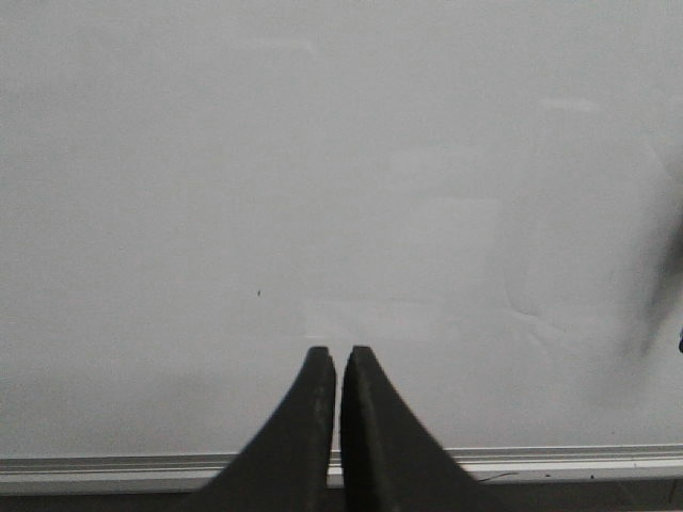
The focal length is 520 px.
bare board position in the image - (342, 160)
